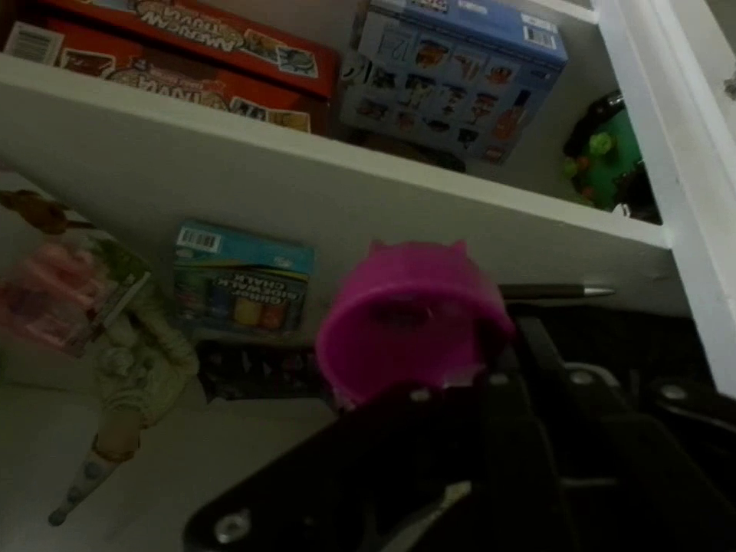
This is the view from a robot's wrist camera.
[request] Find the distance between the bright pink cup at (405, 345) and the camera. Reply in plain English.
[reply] Relative to the camera, the bright pink cup at (405, 345) sits at a depth of 18.4 centimeters.
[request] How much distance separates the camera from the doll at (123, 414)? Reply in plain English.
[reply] The doll at (123, 414) is at a depth of 44.7 centimeters.
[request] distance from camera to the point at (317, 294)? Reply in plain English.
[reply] From the viewpoint of this photo, the point at (317, 294) is 45.2 centimeters away.
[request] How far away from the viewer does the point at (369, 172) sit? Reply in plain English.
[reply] The distance between the lens and the point at (369, 172) is 34.8 centimeters.
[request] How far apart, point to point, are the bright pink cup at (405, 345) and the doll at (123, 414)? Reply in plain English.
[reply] From the bright pink cup at (405, 345) to the doll at (123, 414) it is 34.1 centimeters.
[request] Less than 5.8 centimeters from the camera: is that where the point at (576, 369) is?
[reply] no
